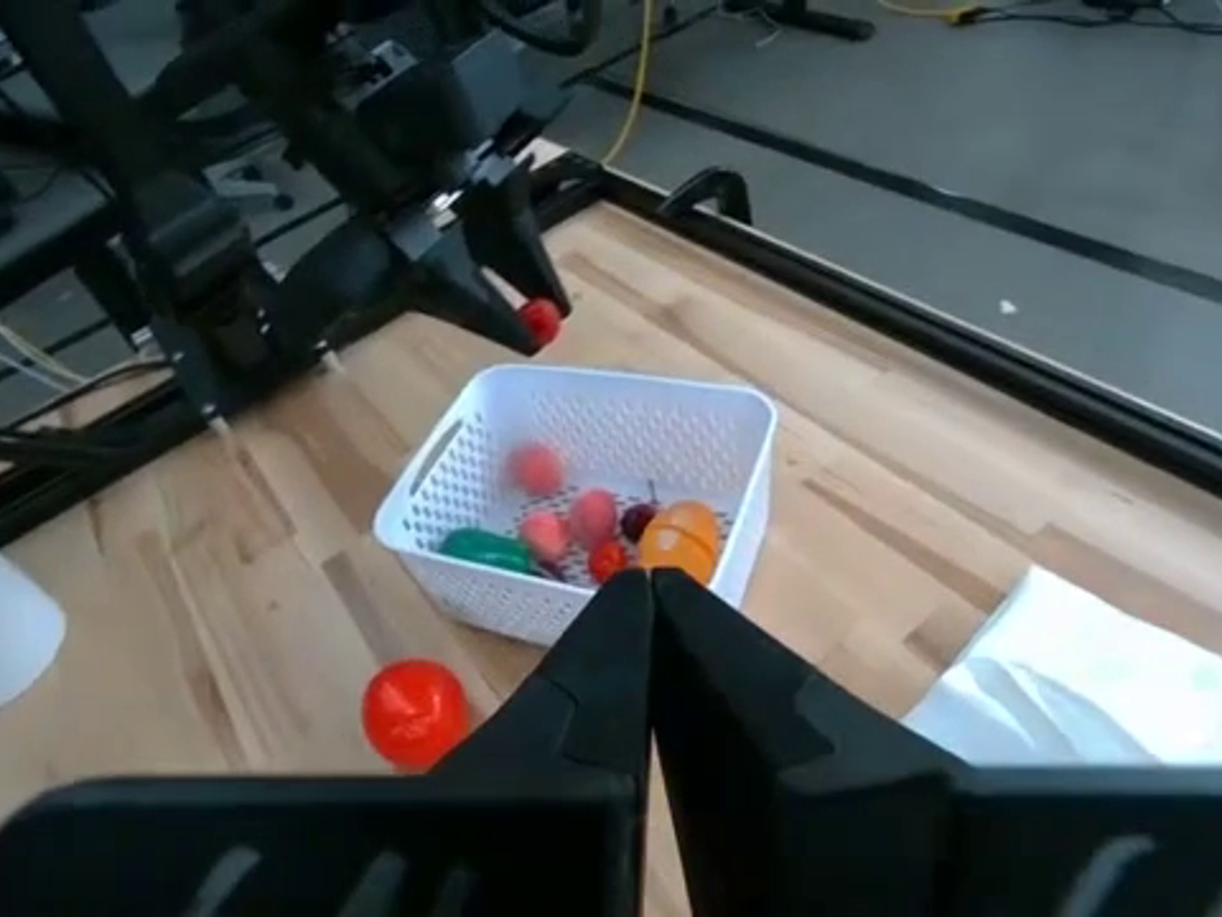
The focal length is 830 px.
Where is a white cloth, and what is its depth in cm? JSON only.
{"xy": [1075, 686], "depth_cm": 35.3}
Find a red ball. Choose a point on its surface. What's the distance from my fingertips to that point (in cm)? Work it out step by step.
Where the fingertips would meet: pixel (659, 600), depth ≈ 10.9 cm
Red ball: pixel (418, 714), depth ≈ 41.9 cm
Forward = object depth - fingertip depth = 41.9 - 10.9 = 31.0 cm
Right of the fingertips ≈ -9.2 cm
Down from the fingertips ≈ 11.1 cm
Straight-line distance = √(forward² + right² + down²) = √(31.0² + (-9.2)² + 11.1²) = 34.2 cm
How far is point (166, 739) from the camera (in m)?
0.488
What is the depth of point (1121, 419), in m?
0.475
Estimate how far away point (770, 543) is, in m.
0.487
